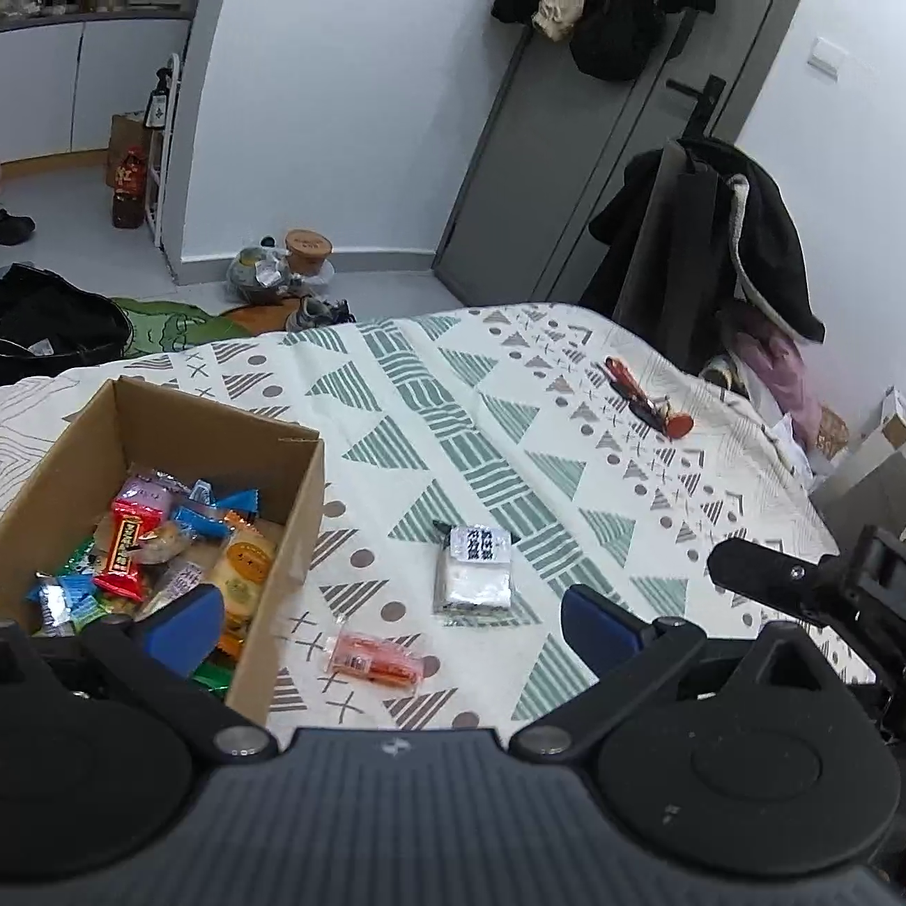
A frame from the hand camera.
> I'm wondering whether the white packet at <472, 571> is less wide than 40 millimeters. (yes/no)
No
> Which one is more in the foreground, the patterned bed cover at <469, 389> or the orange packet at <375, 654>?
The orange packet
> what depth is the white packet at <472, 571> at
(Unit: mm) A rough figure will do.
364 millimeters
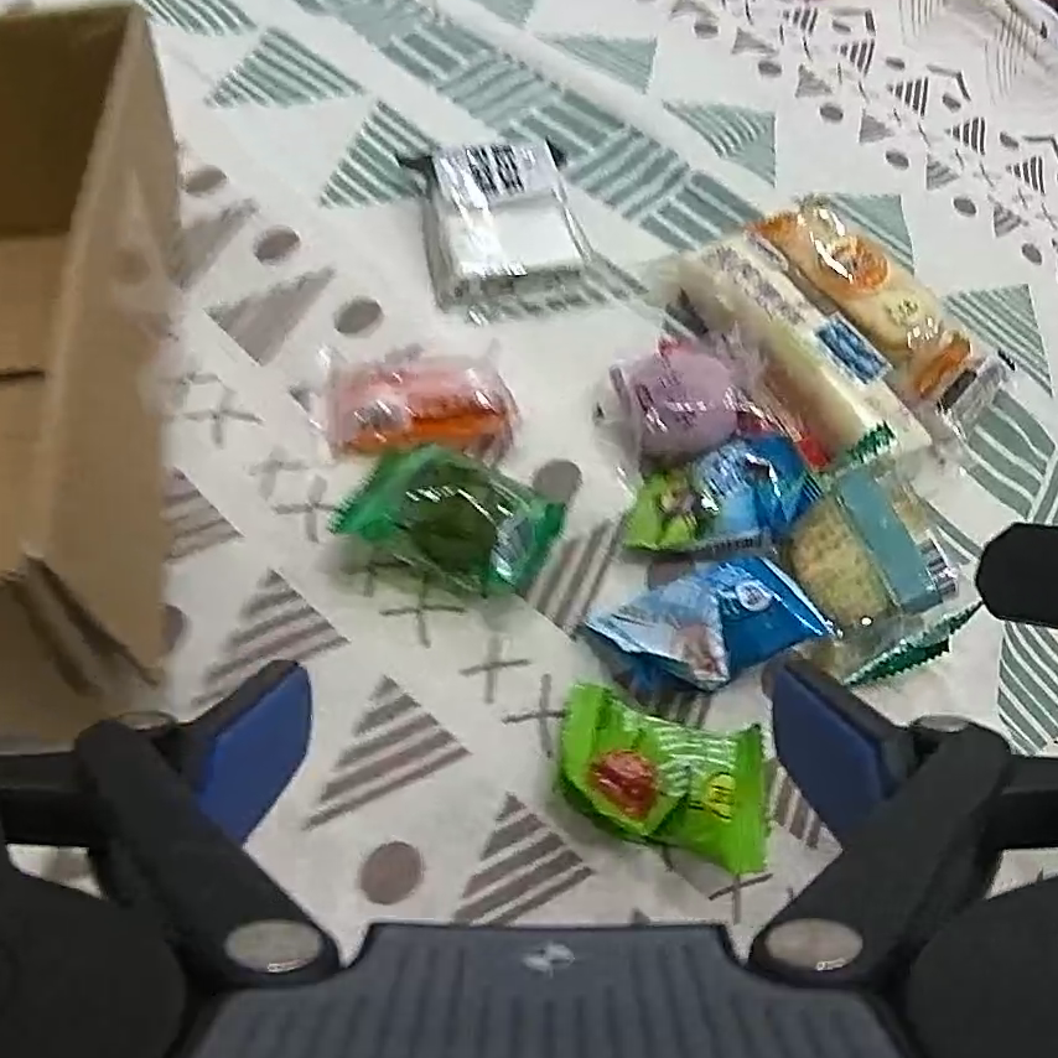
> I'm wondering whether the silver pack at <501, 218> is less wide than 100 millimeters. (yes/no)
Yes
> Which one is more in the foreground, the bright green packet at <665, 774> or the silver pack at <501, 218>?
The bright green packet
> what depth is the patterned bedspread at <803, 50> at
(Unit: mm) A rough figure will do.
517 millimeters
